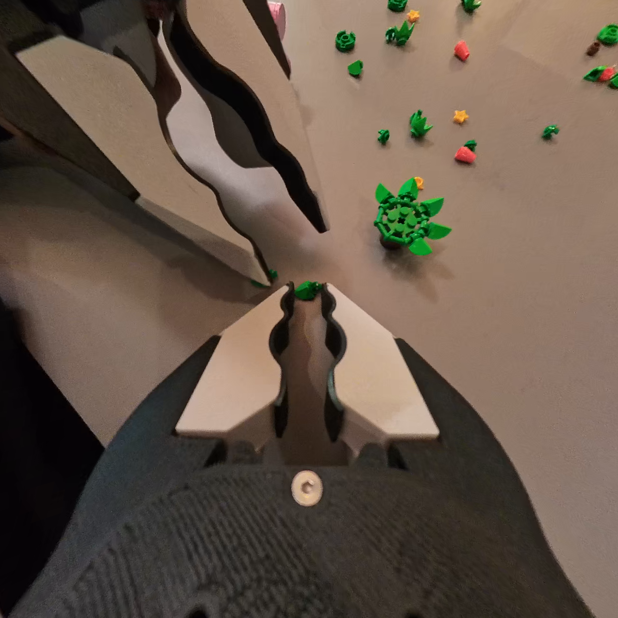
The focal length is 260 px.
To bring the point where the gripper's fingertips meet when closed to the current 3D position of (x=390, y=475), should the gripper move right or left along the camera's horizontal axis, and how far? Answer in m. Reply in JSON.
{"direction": "right", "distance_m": 0.016}

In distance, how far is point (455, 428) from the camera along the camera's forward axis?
6.4cm

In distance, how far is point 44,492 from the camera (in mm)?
125

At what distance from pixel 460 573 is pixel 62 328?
0.209 metres

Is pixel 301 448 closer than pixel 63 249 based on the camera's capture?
Yes

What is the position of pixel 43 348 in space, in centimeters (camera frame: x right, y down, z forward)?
(-15.7, 2.3, 15.3)

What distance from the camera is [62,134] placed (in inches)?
2.98

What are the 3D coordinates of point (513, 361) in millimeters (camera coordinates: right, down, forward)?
(112, 29, 141)

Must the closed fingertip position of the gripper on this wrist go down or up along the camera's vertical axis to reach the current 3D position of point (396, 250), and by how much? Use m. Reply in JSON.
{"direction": "up", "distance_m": 0.022}

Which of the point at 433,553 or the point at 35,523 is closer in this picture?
the point at 433,553

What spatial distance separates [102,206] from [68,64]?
0.416 ft

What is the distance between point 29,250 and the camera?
17.0 cm

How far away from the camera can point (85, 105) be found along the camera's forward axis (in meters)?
0.077

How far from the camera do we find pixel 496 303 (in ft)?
0.493

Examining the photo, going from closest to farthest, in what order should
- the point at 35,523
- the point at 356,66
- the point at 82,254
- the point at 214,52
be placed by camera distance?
the point at 214,52 → the point at 35,523 → the point at 82,254 → the point at 356,66

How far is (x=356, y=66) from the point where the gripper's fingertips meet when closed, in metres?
0.177

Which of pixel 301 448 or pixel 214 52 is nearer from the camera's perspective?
pixel 214 52

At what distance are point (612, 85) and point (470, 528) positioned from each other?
311mm

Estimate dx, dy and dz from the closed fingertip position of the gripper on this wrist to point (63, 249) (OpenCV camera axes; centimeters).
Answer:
(-16.0, -2.4, 1.7)

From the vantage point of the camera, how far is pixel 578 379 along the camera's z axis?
0.138 meters

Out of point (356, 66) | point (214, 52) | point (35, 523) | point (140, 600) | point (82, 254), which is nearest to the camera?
point (140, 600)

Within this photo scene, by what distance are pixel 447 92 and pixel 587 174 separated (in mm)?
110

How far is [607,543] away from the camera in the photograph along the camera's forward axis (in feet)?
0.388

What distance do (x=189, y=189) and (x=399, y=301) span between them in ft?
0.393

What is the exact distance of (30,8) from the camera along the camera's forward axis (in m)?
0.075

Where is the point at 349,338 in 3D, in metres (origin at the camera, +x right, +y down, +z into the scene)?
(0.015, 0.011, 0.094)

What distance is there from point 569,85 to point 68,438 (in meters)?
0.399
